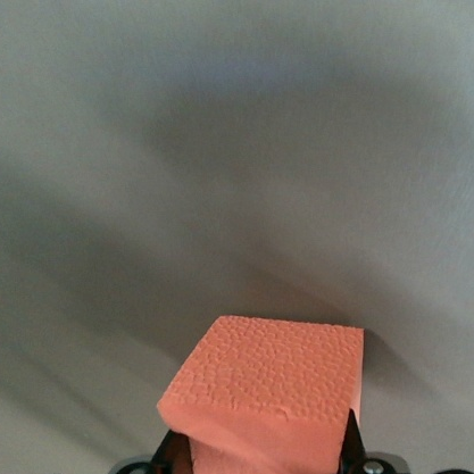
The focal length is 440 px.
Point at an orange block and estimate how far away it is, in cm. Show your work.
Pixel: (262, 397)
Edges: (170, 428), (343, 439)
Apparent size = √((343 - 170)² + (439 - 428)²) = 173 px
Physical size ≈ 5.3 cm
Depth = focal length · physical size / apparent size = 440 · 5.3 / 173 = 13.5 cm
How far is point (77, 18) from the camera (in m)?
0.153
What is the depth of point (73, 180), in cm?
17.4
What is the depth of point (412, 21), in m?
0.134
